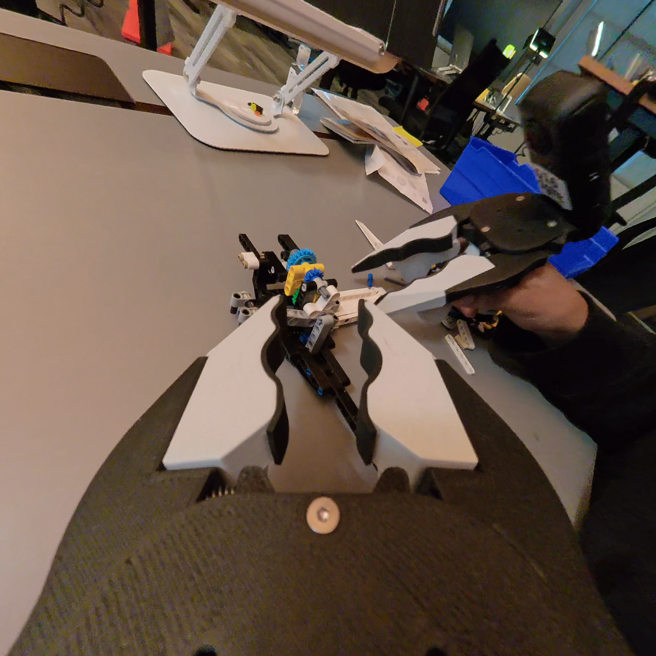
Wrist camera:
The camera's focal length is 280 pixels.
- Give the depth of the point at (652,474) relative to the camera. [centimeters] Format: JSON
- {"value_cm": 22.0}
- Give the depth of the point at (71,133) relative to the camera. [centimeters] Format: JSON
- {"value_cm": 24.4}
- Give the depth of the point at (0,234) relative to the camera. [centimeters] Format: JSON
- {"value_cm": 17.1}
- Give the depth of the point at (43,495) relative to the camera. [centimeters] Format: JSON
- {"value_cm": 11.8}
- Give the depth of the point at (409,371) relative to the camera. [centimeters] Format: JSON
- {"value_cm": 8.8}
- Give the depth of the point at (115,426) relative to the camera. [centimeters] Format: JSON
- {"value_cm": 14.1}
